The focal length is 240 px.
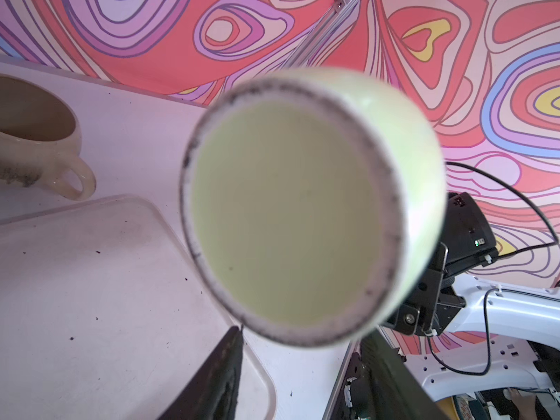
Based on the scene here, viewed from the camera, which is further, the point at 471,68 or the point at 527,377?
the point at 471,68

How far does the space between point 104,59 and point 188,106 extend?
0.586 ft

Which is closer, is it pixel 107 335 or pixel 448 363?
pixel 107 335

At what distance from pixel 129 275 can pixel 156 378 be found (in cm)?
12.4

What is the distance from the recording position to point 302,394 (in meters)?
0.423

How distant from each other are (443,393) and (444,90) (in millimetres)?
616

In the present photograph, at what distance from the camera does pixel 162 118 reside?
0.536 m

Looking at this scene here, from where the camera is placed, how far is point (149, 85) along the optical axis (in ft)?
1.855

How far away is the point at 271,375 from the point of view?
40.2cm

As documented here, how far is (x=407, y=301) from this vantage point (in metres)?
0.169

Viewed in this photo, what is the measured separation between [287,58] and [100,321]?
0.753 m

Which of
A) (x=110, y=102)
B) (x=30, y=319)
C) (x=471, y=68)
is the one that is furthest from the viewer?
(x=471, y=68)

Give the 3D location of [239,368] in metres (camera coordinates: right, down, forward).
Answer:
(-0.016, 0.059, 0.097)

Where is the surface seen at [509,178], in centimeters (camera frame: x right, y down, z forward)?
(55.7, -7.2, 51.4)

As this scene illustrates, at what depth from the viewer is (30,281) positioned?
10.72 inches

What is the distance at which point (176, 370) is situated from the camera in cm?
31.6

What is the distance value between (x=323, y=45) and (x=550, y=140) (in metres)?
0.617

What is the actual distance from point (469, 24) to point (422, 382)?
2.383 ft

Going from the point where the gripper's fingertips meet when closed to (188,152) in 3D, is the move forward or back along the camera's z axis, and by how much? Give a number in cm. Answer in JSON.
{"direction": "back", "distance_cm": 3.7}

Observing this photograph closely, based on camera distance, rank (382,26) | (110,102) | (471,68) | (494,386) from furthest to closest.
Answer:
(382,26) → (471,68) → (110,102) → (494,386)

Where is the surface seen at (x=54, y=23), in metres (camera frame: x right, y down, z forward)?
(-0.348, -0.270, 0.396)

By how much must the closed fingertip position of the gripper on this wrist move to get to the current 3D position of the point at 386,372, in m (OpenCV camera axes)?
(0.023, -0.005, -0.028)

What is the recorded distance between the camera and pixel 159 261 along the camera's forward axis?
0.371m

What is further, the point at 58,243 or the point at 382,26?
the point at 382,26

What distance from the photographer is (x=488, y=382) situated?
328 millimetres

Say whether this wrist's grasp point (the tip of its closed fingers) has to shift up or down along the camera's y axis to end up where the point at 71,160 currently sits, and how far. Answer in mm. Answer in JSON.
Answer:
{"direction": "up", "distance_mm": 101}

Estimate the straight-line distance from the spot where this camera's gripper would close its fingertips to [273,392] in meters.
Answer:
0.363
